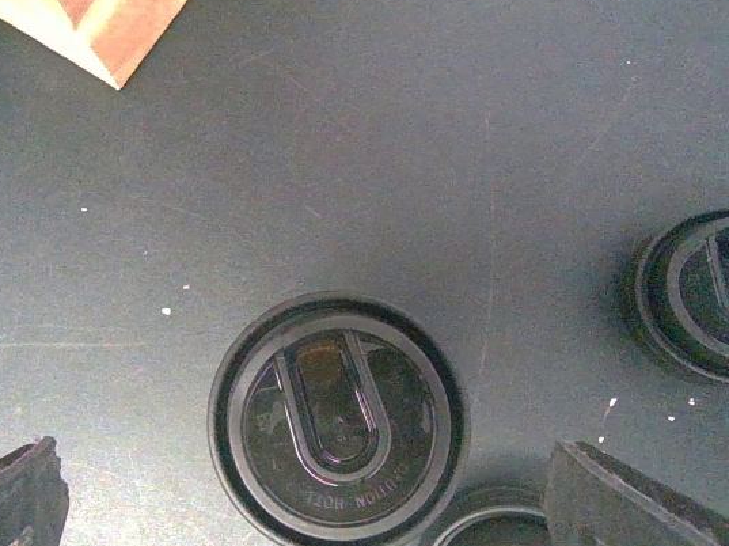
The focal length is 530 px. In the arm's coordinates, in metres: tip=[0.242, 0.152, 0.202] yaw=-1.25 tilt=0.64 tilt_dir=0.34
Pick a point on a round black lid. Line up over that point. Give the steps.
Round black lid: at (341, 423)
Going straight down, the gripper lands at: (307, 435)
Gap right in the picture: about 0.011 m
Gap up in the picture: about 0.004 m
Picture right, in the arm's axes = (cos(yaw), sin(yaw)) = (cos(-1.25), sin(-1.25)) = (0.315, -0.949)
Picture up, in the arm's axes = (-sin(yaw), cos(yaw)) = (0.949, 0.315)
Move = gap right * picture right + gap up * picture up = 0.011 * (0.315, -0.949) + 0.004 * (0.949, 0.315) = (0.007, -0.009) m
Goal = tip + move = (0.242, 0.152) + (0.007, -0.009) = (0.249, 0.143) m
Length of the move = sqrt(0.007^2 + (-0.009)^2) = 0.011 m
Lined up already (within 0.02 m)? 0.011 < 0.02, so yes
